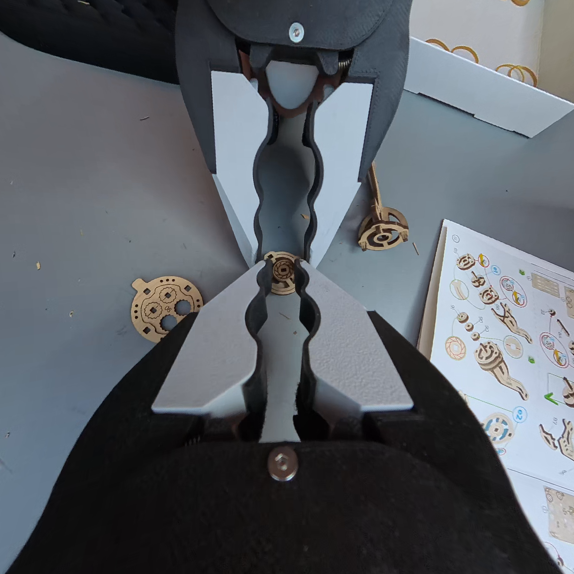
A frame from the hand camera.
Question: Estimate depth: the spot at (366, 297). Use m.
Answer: It's about 0.179 metres away.

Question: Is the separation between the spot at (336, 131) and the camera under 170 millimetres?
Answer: yes

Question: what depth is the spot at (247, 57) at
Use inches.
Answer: Roughly 4.7 inches from the viewpoint.

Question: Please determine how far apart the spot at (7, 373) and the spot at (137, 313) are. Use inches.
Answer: ~2.8 inches

